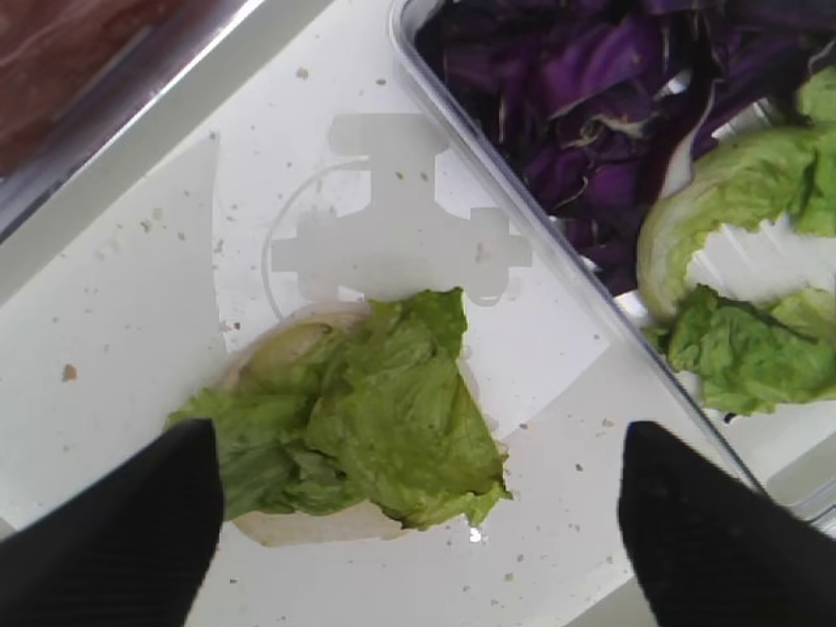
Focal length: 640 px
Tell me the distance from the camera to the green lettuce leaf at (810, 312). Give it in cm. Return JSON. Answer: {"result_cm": 22.2}
